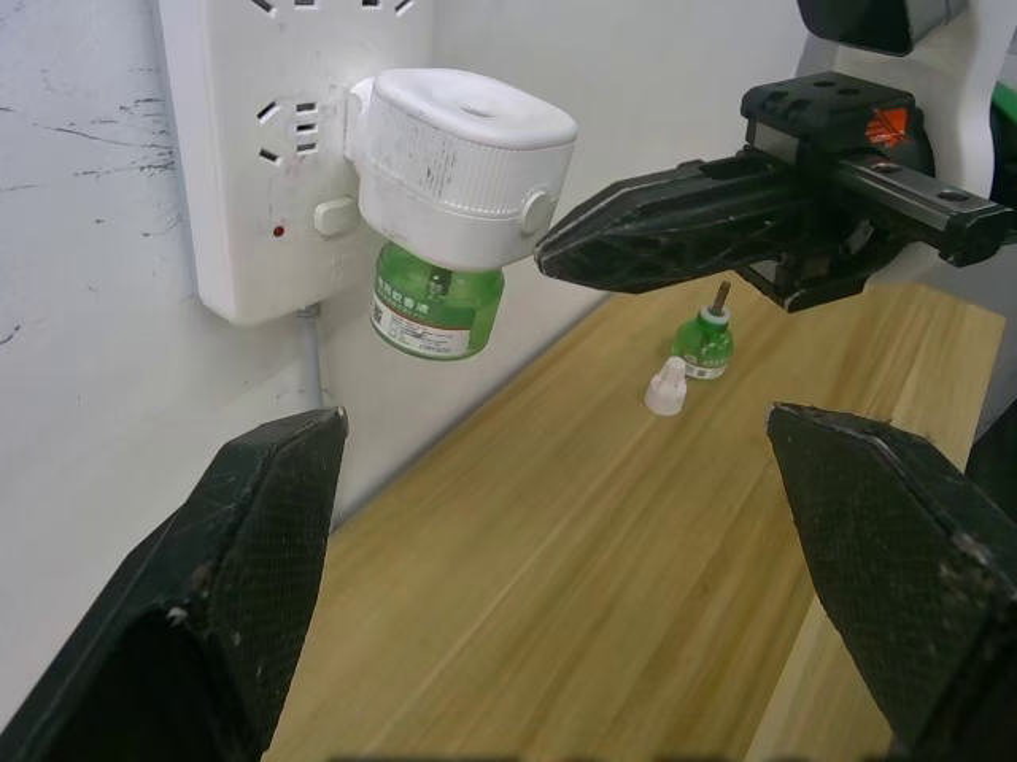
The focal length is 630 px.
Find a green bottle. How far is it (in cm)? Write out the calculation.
Position in the image: (436, 300)
Edge pixels: (374, 292), (493, 322)
Apparent size = √((493 - 374)² + (322 - 292)²) = 123 px
Real size ≈ 4.0 cm
Distance from the camera = focal length · real size / apparent size = 630 · 4.0 / 123 = 20.5 cm
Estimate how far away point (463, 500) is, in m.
0.386
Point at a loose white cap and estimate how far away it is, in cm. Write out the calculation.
Position in the image: (668, 384)
Edge pixels: (657, 415), (680, 359)
Apparent size = √((680 - 657)² + (415 - 359)²) = 61 px
Real size ≈ 4.4 cm
Distance from the camera = focal length · real size / apparent size = 630 · 4.4 / 61 = 45.4 cm
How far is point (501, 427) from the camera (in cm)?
43.4
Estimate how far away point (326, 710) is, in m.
0.292
